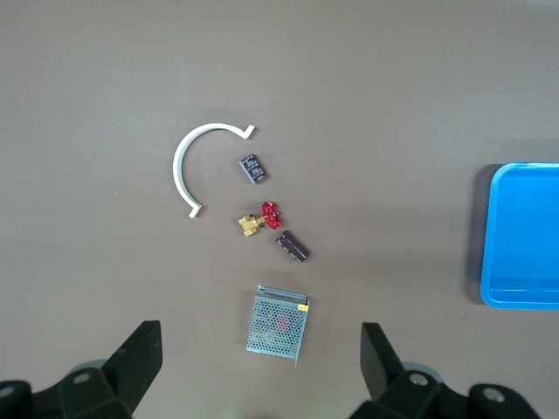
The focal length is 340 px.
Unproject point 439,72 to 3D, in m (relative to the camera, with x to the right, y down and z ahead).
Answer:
(0.275, -0.247, 0.587)

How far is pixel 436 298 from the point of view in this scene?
0.65m

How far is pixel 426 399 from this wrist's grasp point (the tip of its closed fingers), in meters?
0.09

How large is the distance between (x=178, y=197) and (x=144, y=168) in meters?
0.08

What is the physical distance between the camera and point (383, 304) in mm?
650

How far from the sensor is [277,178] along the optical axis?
24.52 inches

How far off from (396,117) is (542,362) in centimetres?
55.6

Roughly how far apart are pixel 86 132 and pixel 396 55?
57.5cm

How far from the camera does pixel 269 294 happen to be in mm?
634

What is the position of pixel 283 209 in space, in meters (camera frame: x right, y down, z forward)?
(0.002, -0.008, 0.631)

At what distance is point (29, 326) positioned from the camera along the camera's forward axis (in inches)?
26.81

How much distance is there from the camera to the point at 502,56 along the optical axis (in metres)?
0.58

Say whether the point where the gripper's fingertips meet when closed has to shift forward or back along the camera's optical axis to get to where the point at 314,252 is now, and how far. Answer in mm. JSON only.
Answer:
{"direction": "forward", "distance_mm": 476}

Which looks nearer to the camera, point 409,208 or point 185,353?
point 409,208

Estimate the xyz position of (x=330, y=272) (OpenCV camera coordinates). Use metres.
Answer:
(0.092, 0.113, 0.645)

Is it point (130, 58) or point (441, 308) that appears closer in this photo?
point (130, 58)

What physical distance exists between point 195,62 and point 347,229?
1.336 ft

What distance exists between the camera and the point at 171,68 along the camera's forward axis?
0.60m

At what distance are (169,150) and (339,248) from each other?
1.196 ft

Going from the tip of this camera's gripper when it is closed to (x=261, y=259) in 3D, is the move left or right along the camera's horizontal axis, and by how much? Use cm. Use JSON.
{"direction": "left", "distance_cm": 2.9}

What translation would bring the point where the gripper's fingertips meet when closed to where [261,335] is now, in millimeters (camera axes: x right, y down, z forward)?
(-28, 165, 464)

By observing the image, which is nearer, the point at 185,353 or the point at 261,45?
the point at 261,45

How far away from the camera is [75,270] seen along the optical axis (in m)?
0.66

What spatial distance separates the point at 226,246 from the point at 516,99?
0.58 m

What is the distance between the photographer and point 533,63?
1.905 ft
